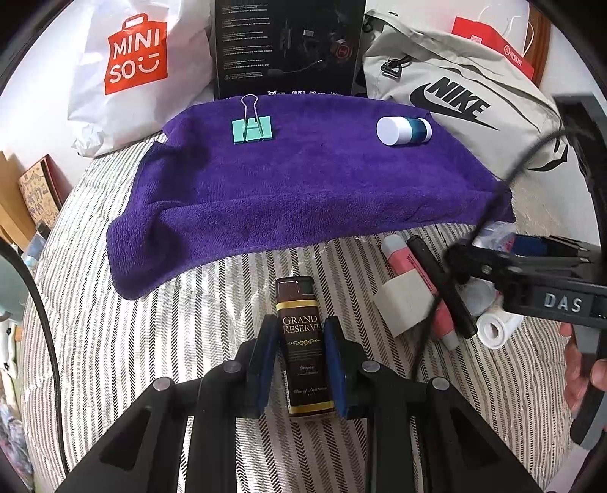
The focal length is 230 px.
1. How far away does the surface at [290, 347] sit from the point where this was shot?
Approximately 11.0 cm.
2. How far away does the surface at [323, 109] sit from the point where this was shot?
Approximately 25.2 cm.
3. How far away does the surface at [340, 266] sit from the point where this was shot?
Approximately 15.0 cm.
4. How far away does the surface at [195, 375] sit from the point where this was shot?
Approximately 10.8 cm.
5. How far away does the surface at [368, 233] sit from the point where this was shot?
Approximately 16.3 cm.
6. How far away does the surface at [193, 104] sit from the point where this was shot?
Approximately 24.9 cm.
